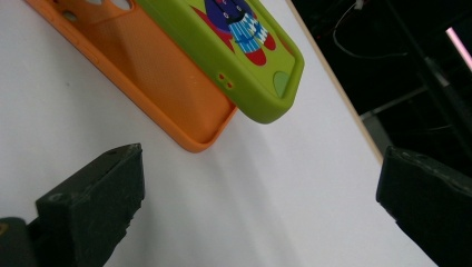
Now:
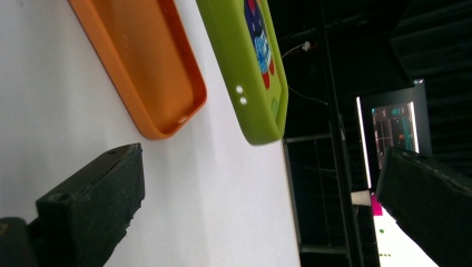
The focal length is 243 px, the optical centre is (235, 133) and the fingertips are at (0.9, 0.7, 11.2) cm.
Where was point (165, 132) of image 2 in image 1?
[205, 142]
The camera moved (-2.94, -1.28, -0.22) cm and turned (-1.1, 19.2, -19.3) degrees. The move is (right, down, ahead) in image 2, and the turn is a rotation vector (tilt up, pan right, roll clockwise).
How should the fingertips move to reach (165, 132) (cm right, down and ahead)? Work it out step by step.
Match in image 1: (205, 142)
Lens distortion: small
With the camera's turn undone = (205, 142) rotated by (1.1, -19.2, 19.3) degrees = (116, 112)
Parallax in x = 116 − 165 = -49 px
Pixels from centre = 116 − 235 = -119 px
Depth = (focal length × move right − pixels from centre × move ahead) ÷ parallax = (243 × (-2.94) − (-119) × (-0.22)) ÷ (-49) = (-714.42 − 26.18) ÷ (-49) = -740.6 ÷ (-49) = 15.1 cm
Right of the camera = (x − centre x) × depth ÷ focal length = (165 − 235) × 15.1 ÷ 243 = -4.3 cm
Down from the camera = (y − centre y) × depth ÷ focal length = (132 − 133) × 15.1 ÷ 243 = -0.1 cm
Offset = (right, down, depth) − fingertips = (-4.3, -0.1, 15.1) − (0.9, 0.7, 11.2) = (-5.2, -0.8, 3.9) cm
Would the fingertips close on that exact spot? no
